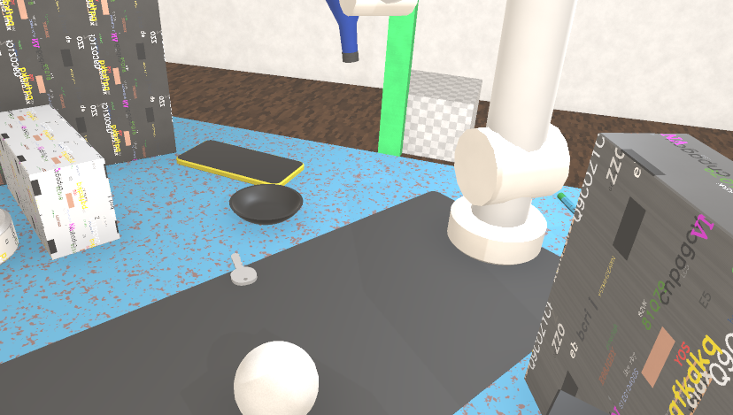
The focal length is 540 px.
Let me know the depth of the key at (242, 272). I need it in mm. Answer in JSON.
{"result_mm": 505}
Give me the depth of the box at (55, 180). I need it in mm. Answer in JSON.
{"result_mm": 479}
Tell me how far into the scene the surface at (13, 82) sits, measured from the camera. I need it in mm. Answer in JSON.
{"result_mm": 583}
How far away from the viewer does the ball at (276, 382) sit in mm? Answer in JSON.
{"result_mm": 336}
